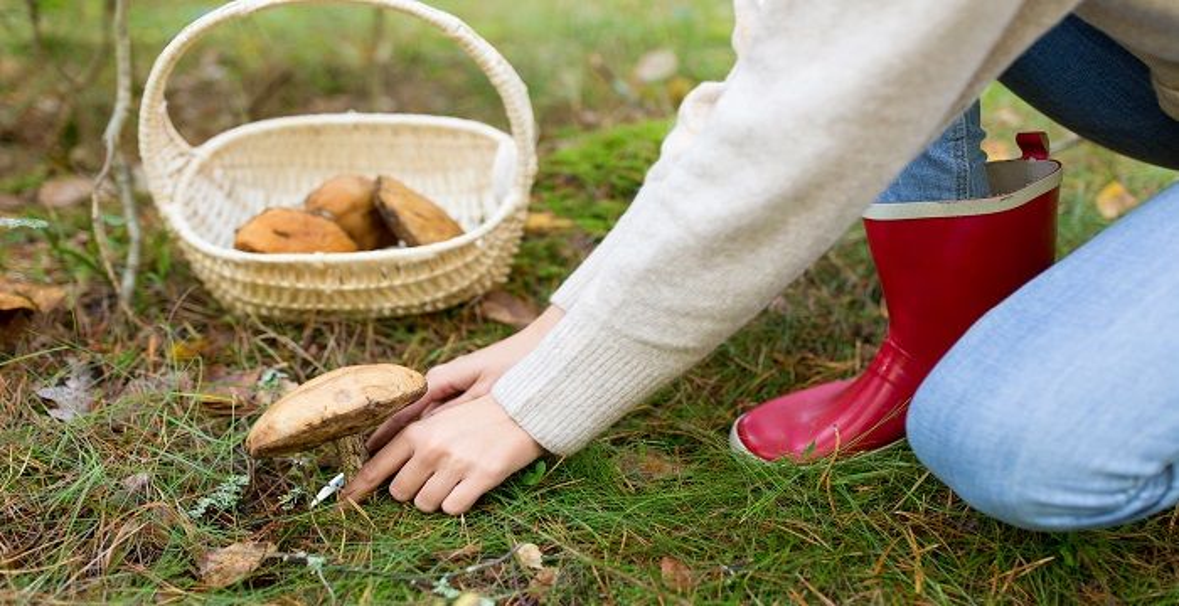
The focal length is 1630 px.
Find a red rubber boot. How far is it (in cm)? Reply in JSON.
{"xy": [922, 305], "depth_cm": 119.3}
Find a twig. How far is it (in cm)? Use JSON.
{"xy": [391, 576], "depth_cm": 106.5}
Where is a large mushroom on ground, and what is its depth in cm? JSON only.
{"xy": [336, 411], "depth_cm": 104.7}
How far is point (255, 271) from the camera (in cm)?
135.7
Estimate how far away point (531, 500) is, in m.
1.14
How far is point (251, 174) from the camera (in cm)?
157.6
